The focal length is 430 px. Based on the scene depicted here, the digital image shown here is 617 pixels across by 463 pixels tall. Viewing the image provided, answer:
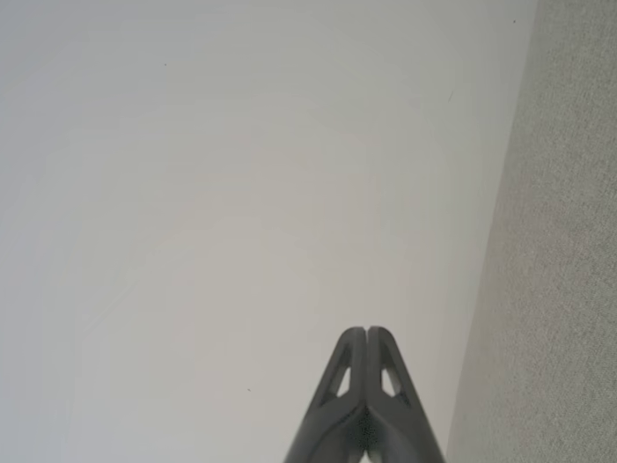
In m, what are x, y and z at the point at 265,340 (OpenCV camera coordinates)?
(-0.061, 0.157, 0.626)

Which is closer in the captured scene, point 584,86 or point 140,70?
point 584,86

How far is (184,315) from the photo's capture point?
0.626m

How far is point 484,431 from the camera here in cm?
36.5

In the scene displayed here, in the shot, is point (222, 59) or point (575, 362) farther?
point (222, 59)

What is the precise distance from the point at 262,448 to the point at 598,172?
2.132ft

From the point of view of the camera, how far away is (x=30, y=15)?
51.3cm

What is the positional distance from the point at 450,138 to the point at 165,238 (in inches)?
15.13

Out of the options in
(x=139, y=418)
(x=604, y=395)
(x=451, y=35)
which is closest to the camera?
(x=604, y=395)

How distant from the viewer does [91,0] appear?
0.506 metres

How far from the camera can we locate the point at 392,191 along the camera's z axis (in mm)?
546

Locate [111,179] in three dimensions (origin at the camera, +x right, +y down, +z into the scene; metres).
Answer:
(-0.239, -0.063, 0.567)

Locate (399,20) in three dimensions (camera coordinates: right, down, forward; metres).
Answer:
(0.102, -0.236, 0.495)

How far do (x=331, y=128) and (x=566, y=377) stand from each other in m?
0.388

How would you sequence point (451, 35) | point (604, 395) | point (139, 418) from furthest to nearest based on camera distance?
point (139, 418) → point (451, 35) → point (604, 395)

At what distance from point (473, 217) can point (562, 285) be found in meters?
0.330

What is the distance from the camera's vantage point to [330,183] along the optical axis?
0.551 metres

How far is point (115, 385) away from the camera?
66.5cm

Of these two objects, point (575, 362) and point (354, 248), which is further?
point (354, 248)

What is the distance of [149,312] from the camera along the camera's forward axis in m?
0.625

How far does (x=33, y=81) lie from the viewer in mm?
534

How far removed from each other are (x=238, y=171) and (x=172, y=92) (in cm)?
11.3

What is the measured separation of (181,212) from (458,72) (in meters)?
0.380
